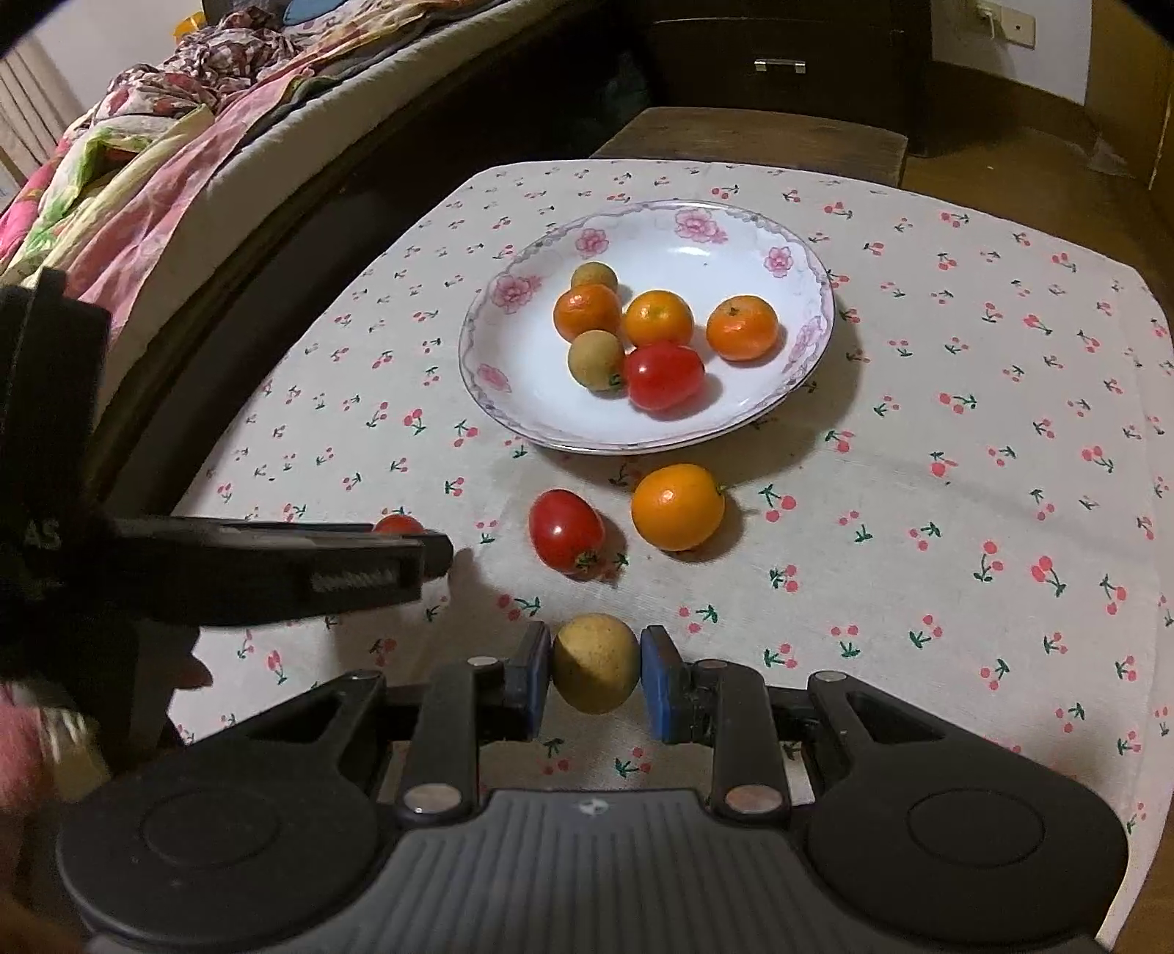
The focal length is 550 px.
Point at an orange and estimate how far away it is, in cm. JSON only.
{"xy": [679, 505], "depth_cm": 19.8}
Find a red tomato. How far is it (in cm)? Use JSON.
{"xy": [569, 531], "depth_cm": 21.0}
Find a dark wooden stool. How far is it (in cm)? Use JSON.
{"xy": [789, 140], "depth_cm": 37.9}
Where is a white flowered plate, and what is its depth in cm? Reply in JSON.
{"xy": [706, 253], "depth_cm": 28.6}
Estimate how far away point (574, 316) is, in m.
0.26
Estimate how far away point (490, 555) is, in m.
0.24
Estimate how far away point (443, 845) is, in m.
0.05
